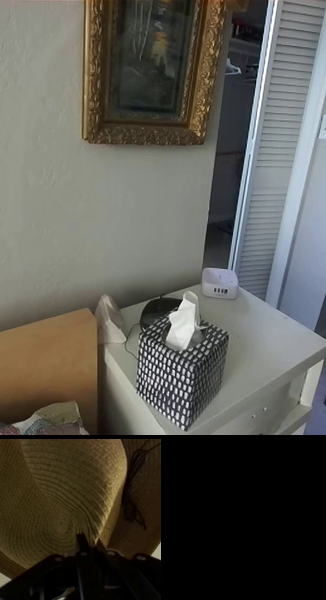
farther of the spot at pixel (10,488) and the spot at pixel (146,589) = The spot at pixel (10,488)
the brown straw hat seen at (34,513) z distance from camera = 18 cm
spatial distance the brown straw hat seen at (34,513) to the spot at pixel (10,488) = 4 cm
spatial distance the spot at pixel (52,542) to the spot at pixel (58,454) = 8 cm
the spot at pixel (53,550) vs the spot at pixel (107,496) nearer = The spot at pixel (107,496)
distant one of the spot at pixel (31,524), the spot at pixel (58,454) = The spot at pixel (31,524)
